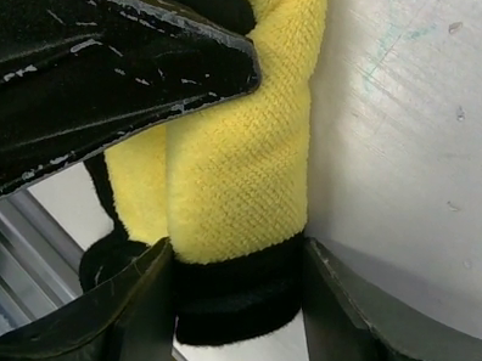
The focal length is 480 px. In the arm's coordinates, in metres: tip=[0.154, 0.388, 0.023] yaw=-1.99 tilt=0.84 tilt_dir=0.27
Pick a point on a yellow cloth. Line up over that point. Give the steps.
Yellow cloth: at (213, 180)
Where the gripper would land: (239, 248)
Error right in the picture ≈ 0.005 m, ignoring height (the point only appears left of the landing spot because of the viewpoint)
Error up in the picture ≈ 0.026 m
Picture right, in the arm's axes = (cos(yaw), sin(yaw)) = (cos(-1.99), sin(-1.99)) = (-0.407, -0.913)
Picture up, in the arm's axes = (-sin(yaw), cos(yaw)) = (0.913, -0.407)
Move = error right × picture right + error up × picture up = 0.005 × (-0.407, -0.913) + 0.026 × (0.913, -0.407) = (0.022, -0.015) m
Target = tip + move = (0.154, 0.388) + (0.022, -0.015) = (0.176, 0.373) m
Length of the move = √(0.022² + (-0.015)²) = 0.027 m
Lined up already (within 0.02 m)? 0.027 ≥ 0.02, so no
